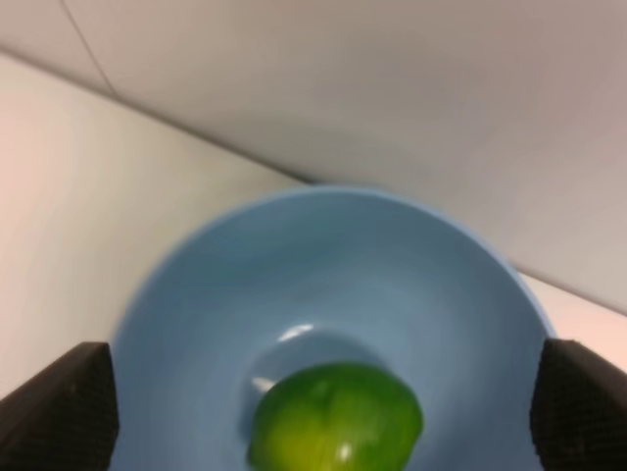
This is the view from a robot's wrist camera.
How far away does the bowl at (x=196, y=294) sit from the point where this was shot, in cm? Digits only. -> 29.7
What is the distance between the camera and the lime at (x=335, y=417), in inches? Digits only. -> 9.7
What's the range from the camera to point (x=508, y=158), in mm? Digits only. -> 239
